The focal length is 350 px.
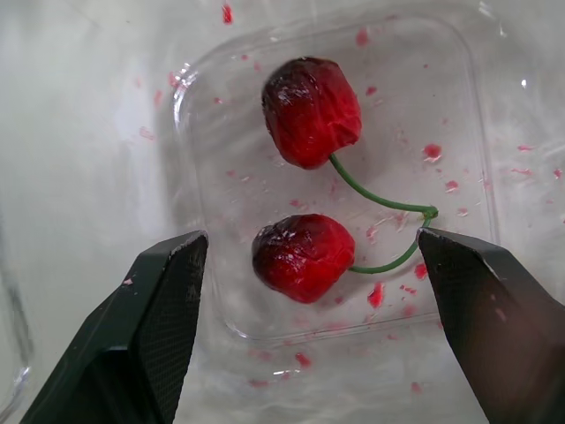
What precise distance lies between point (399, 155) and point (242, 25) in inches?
2.72

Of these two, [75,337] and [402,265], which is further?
[402,265]

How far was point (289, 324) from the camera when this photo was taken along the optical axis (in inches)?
4.77

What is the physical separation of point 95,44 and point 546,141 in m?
0.156

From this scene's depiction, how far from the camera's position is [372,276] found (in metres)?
0.118

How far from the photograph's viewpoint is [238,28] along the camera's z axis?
4.64 inches

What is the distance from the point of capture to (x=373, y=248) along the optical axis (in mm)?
118

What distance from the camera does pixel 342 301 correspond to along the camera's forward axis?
0.392 feet

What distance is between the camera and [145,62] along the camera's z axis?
123mm

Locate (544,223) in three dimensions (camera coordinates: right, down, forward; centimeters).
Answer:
(8.2, 0.4, 11.0)

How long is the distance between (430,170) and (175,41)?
0.321 feet

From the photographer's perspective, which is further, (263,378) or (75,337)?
(263,378)

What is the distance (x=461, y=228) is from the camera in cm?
11.4

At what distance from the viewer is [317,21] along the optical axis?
11.5cm

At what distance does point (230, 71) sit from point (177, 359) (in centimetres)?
9.1

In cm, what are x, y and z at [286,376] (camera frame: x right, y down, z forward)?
(0.1, 5.8, 12.2)

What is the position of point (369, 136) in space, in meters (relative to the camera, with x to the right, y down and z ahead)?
(0.028, -0.025, 0.117)

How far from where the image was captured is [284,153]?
0.105 meters

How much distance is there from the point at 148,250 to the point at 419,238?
76 millimetres

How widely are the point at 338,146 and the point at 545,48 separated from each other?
0.072m
